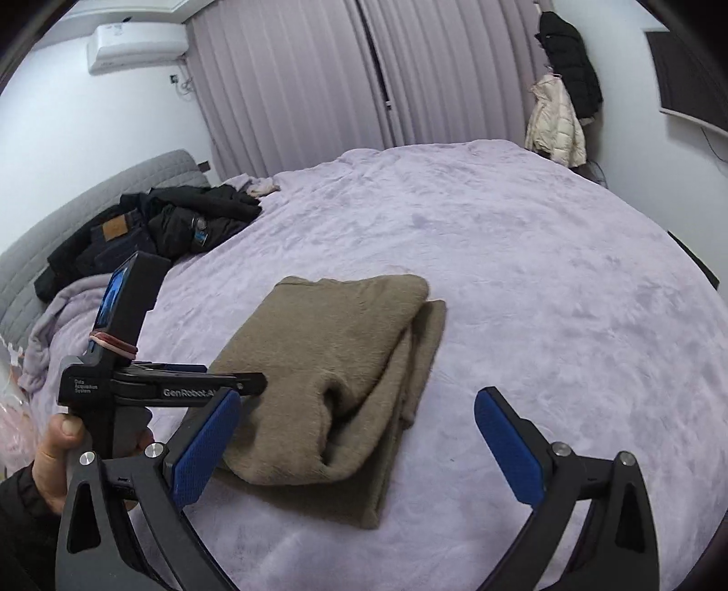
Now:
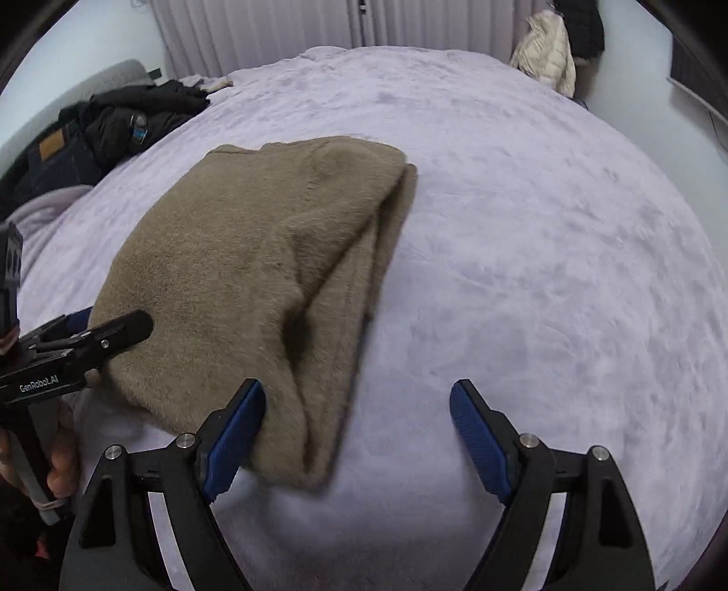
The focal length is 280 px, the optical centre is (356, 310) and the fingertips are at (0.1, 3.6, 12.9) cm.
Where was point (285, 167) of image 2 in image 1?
[342, 306]
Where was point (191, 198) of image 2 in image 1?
[272, 325]
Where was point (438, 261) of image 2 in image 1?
[459, 383]
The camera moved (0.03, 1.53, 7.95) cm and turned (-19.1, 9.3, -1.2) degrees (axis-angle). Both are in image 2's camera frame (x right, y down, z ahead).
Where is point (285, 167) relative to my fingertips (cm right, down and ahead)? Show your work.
Match in image 1: (342, 306)
Lens distortion: too large to triangulate
Estimated depth ~ 19.5 cm
Right of the camera ~ -5.6 cm
Down from the camera ~ -11.3 cm
From the fingertips = (right, down, depth) - fingertips = (-5.6, -11.3, 19.5) - (0.1, 3.6, 12.9) = (-5.7, -14.9, 6.6) cm
If I closed now, would that point be between the fingertips? no
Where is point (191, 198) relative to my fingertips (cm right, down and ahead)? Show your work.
Match in image 1: (272, 325)
Lens distortion: too large to triangulate
Estimated depth ~ 18.8 cm
Right of the camera ~ -13.6 cm
Down from the camera ~ -9.2 cm
From the fingertips = (right, down, depth) - fingertips = (-13.6, -9.2, 18.8) - (0.1, 3.6, 12.9) = (-13.7, -12.8, 5.9) cm
If I closed now, would that point be between the fingertips? no
